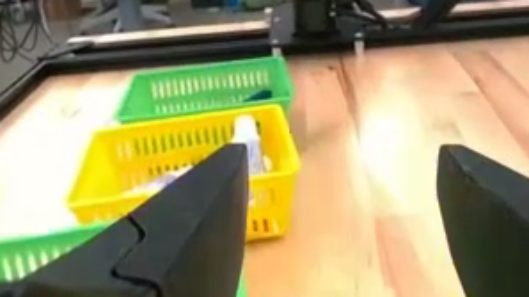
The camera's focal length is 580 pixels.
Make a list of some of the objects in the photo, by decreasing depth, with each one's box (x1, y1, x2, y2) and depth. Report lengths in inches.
- green plastic basket: [117, 57, 295, 124]; 23.1 in
- yellow plastic basket: [67, 105, 300, 240]; 18.1 in

